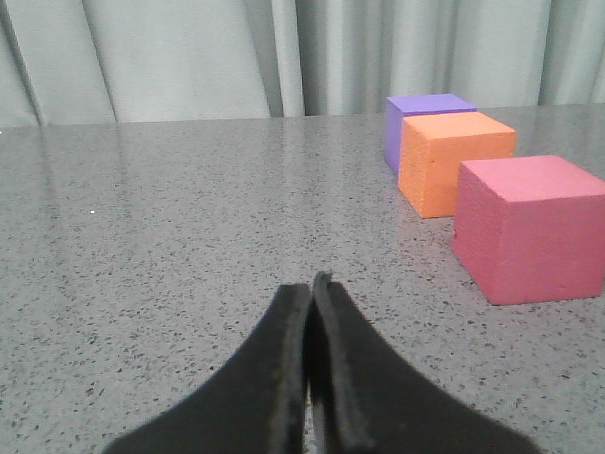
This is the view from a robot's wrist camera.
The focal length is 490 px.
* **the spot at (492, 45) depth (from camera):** 61 cm.
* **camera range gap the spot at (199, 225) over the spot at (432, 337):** 12 cm.
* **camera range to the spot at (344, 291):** 11 cm.
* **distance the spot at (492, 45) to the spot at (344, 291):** 60 cm.
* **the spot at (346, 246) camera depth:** 32 cm.
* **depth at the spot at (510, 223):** 23 cm.
